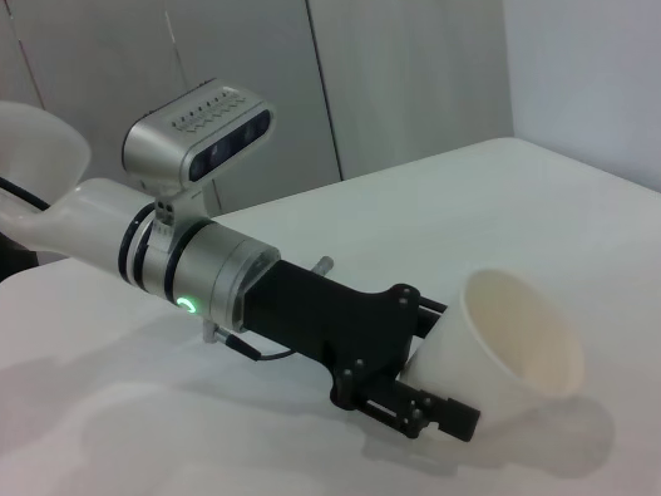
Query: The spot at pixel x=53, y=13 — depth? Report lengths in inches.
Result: ~62.3in
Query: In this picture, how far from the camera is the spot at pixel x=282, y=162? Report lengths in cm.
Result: ~180.5cm
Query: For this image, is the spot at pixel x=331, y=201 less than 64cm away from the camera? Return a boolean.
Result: false
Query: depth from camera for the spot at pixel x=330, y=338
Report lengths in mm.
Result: ~426mm
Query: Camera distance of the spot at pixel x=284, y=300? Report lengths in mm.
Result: ~439mm
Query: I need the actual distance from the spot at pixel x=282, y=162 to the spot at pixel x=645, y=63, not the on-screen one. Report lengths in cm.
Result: ~117.8cm
